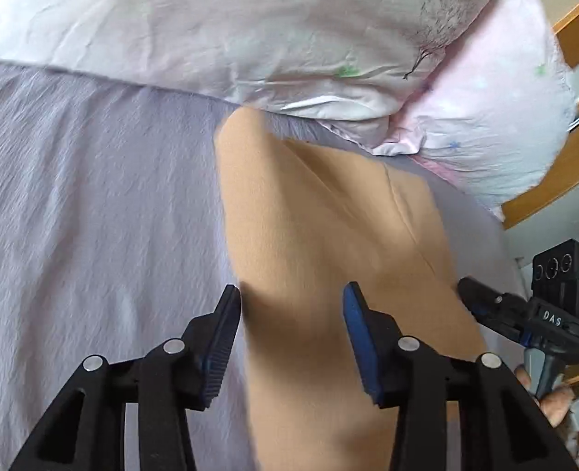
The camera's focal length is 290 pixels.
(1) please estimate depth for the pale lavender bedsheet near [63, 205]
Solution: Approximately 13.1 centimetres
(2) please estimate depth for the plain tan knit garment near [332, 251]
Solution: Approximately 16.0 centimetres
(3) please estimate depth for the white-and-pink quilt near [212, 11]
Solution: Approximately 14.3 centimetres
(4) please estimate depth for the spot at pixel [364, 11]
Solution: Approximately 17.4 centimetres
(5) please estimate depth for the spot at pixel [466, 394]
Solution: Approximately 6.3 centimetres
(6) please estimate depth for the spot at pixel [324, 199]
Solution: Approximately 18.4 centimetres
